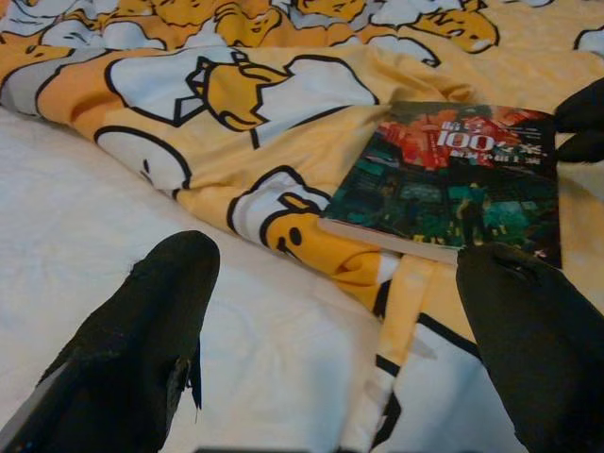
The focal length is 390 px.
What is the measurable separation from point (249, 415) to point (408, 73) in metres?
0.320

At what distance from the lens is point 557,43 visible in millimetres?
434

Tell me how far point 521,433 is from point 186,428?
0.605ft

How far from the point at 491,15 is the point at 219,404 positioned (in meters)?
0.547

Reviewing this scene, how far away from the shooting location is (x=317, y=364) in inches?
8.83

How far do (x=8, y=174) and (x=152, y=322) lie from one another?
14.70 inches

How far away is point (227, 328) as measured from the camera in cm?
24.1

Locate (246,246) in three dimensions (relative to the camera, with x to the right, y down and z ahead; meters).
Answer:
(-0.042, 0.015, 0.280)

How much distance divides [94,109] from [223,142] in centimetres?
12.1

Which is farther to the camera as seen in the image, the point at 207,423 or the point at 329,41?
the point at 329,41

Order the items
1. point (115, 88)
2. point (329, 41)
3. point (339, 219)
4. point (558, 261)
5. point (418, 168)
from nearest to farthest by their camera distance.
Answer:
point (558, 261) → point (339, 219) → point (418, 168) → point (115, 88) → point (329, 41)

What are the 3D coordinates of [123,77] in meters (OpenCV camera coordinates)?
(-0.159, -0.130, 0.333)

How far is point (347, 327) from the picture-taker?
238 millimetres

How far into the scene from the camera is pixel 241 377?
0.730ft

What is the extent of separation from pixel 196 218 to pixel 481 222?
0.666 feet

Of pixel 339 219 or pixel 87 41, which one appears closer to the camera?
pixel 339 219

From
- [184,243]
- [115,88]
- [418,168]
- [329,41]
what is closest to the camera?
[184,243]

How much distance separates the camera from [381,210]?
0.816 feet

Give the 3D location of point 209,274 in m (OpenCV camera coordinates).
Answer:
(-0.024, 0.012, 0.095)

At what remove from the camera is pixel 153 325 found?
6.4 centimetres

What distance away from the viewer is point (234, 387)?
0.718 ft

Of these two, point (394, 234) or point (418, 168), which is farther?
point (418, 168)

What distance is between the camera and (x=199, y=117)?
319 millimetres
